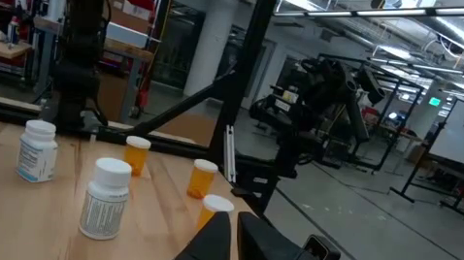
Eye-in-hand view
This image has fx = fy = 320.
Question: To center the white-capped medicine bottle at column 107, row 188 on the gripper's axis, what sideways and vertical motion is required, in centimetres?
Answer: Left 13.0 centimetres, then down 8.8 centimetres

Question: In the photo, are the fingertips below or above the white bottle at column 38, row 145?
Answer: Below

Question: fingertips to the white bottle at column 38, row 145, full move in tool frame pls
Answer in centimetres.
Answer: Left 25.5 centimetres, then down 5.9 centimetres, then forward 33.8 centimetres

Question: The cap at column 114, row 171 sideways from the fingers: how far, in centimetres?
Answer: Left 12.1 centimetres

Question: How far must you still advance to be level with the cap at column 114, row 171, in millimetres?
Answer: About 251 millimetres

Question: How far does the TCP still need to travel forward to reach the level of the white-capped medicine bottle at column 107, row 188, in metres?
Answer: About 0.246 metres

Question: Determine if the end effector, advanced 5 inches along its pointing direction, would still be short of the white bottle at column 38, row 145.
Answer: Yes

